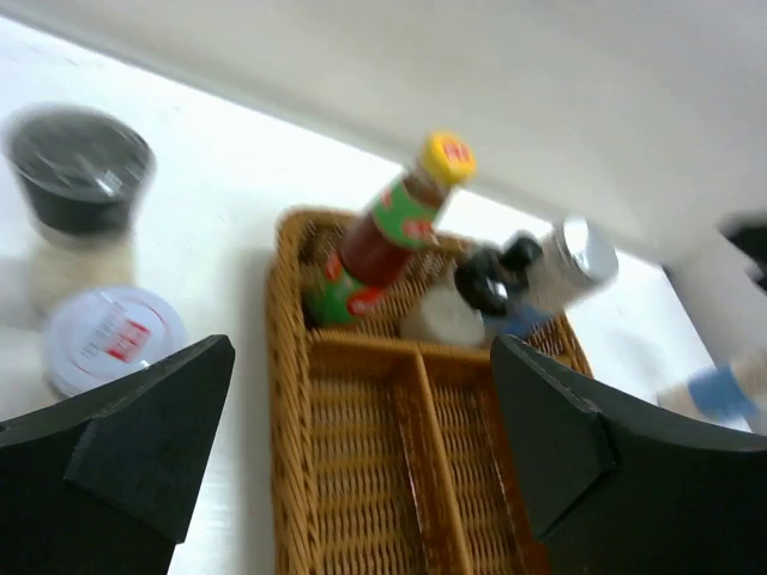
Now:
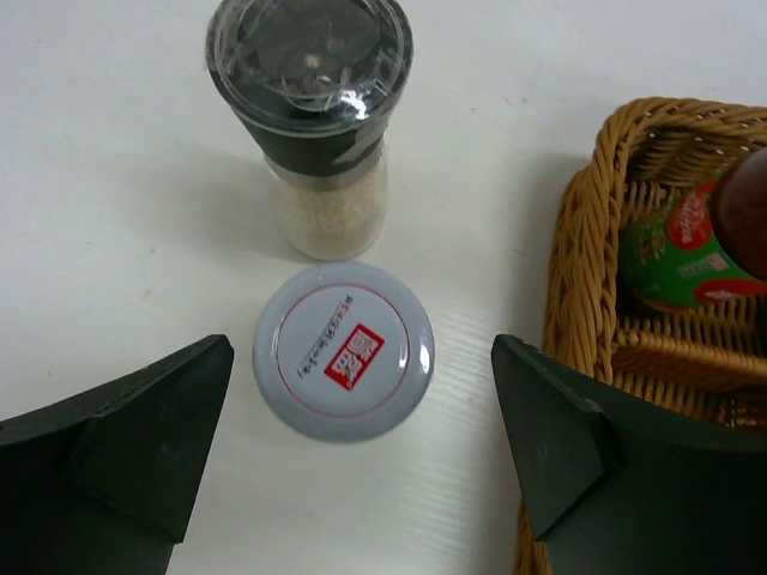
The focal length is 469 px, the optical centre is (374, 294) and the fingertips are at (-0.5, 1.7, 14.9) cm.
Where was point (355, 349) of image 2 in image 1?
[128, 336]
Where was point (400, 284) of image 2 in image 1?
[157, 298]
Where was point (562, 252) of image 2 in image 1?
[270, 304]
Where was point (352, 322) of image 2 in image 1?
[124, 320]
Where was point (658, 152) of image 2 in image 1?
[317, 241]
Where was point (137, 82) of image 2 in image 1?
out of view
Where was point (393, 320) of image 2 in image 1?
[154, 319]
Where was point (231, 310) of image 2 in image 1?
out of view
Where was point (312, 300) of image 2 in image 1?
[88, 311]
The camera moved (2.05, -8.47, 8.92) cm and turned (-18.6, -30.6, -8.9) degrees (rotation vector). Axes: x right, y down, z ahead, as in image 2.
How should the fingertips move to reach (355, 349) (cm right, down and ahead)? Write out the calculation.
Same point in image 1: (128, 336)
Lens distortion: small
With the camera's turn undone = (128, 336) rotated by (18.6, 30.6, 8.9) degrees = (404, 166)
Disparity in y = 166 - 349 = -183 px
Pixels from centre = 166 - 294 = -128 px
Depth = (focal length * move down - pixels from centre * move ahead) / disparity = (469 * (-8.47) - (-128) * 8.92) / (-183) = (-3972.43 - (-1141.76)) / (-183) = -2830.67 / (-183) = 15.5 cm
Right of the camera = (x - centre x) * depth / focal length = (355 - 374) * 15.5 / 469 = -0.6 cm
Down from the camera = (y - centre y) * depth / focal length = (349 - 294) * 15.5 / 469 = 1.8 cm
From the fingertips = (right, down, depth) - fingertips = (-0.6, 1.8, 15.5) - (-0.5, 1.7, 14.9) = (-0.1, 0.1, 0.6) cm
Between the fingers? yes
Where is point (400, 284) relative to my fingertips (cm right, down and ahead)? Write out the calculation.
Same point in image 1: (157, 298)
Lens distortion: small
With the camera's turn undone = (157, 298) rotated by (18.6, 30.6, 8.9) degrees = (432, 130)
Disparity in y = 130 - 284 = -154 px
Pixels from centre = 130 - 294 = -164 px
Depth = (focal length * move down - pixels from centre * move ahead) / disparity = (469 * (-8.47) - (-164) * 8.92) / (-154) = (-3972.43 - (-1462.88)) / (-154) = -2509.55 / (-154) = 16.3 cm
Right of the camera = (x - centre x) * depth / focal length = (400 - 374) * 16.3 / 469 = 0.9 cm
Down from the camera = (y - centre y) * depth / focal length = (284 - 294) * 16.3 / 469 = -0.3 cm
From the fingertips = (right, down, depth) - fingertips = (0.9, -0.3, 16.3) - (-0.5, 1.7, 14.9) = (1.4, -2.0, 1.4) cm
Between the fingers? no
